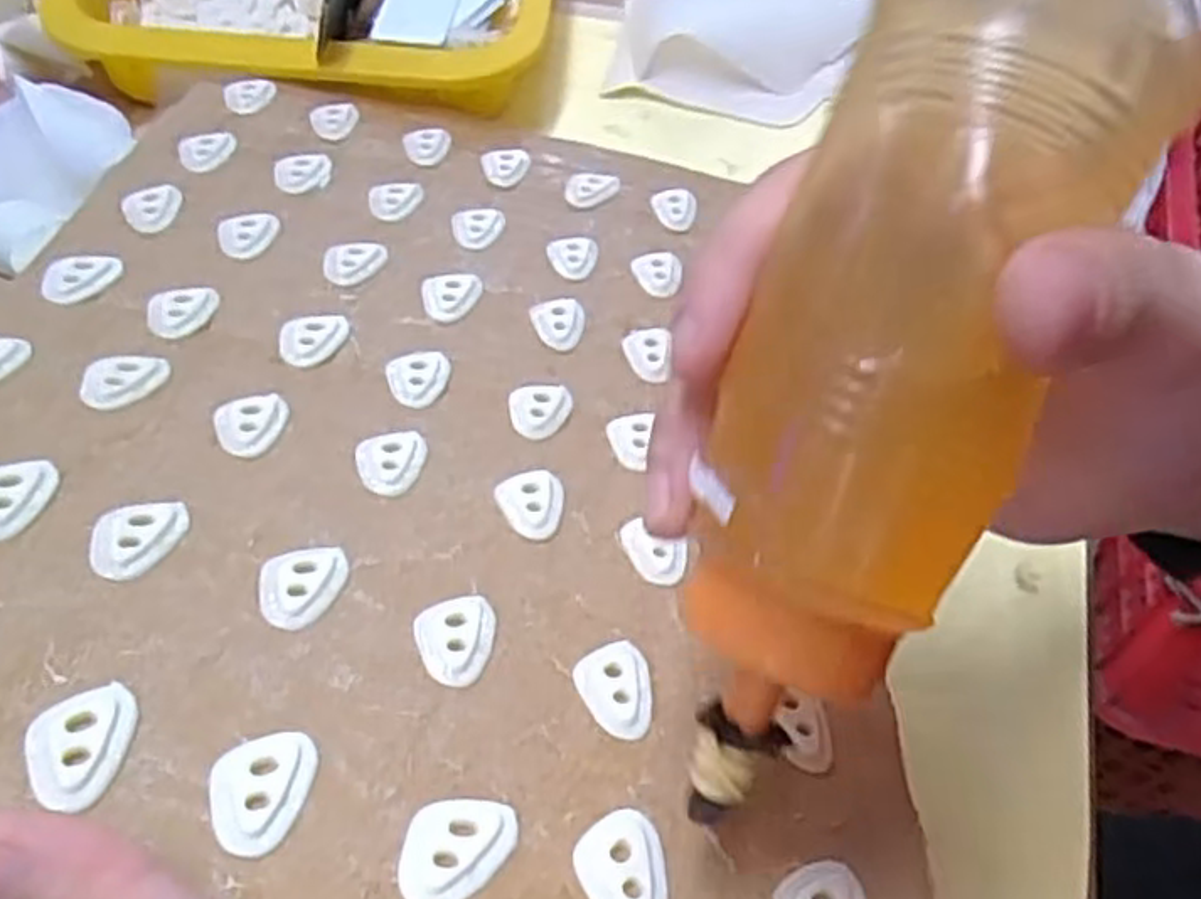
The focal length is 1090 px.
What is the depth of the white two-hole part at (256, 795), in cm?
19.2
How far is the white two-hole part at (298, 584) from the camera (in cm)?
23.2
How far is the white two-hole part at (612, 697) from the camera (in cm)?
23.0
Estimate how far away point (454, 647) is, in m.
0.228
